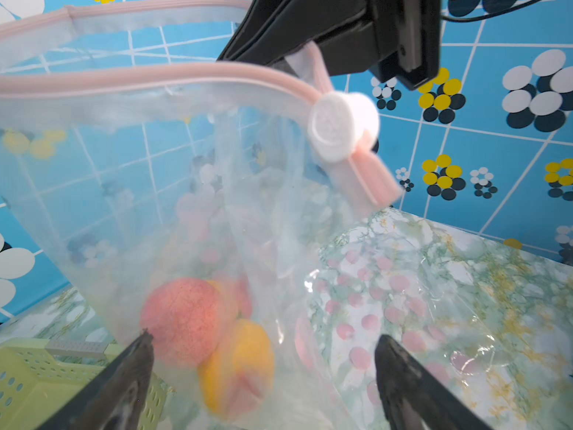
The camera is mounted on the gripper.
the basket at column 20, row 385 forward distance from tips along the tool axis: 13 centimeters
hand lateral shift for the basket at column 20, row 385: left by 31 centimeters
